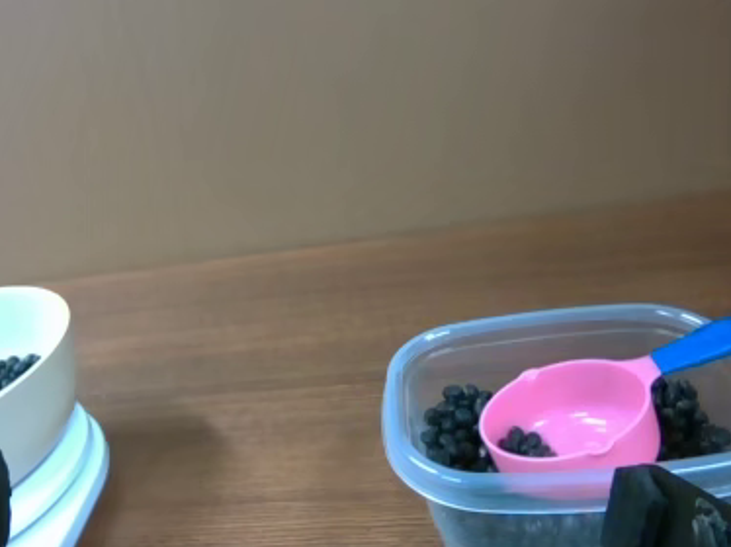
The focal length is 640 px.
**Compute the distance along the gripper's forward axis from the finger tips to the scoop at [579, 399].
A) 3.1 centimetres B) 9.5 centimetres C) 16.5 centimetres D) 5.5 centimetres**
C

**Do we move right or left to line up with the scoop at [579, 399]?
A) left B) right**
B

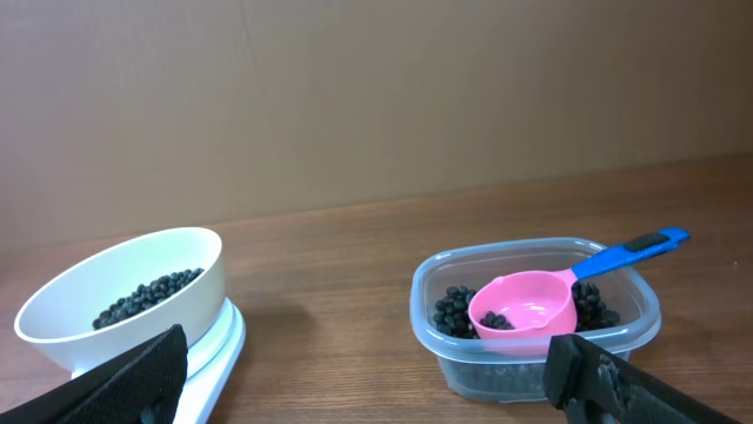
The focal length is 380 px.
**Compute the distance along the gripper's forward axis from the finger tips to the scoop at [530, 295].
A) 72.5 centimetres B) 34.5 centimetres C) 152.3 centimetres D) 16.5 centimetres**
D

**Do we move right or left to line up with the white bowl at [55, 316]?
A) left B) right**
A

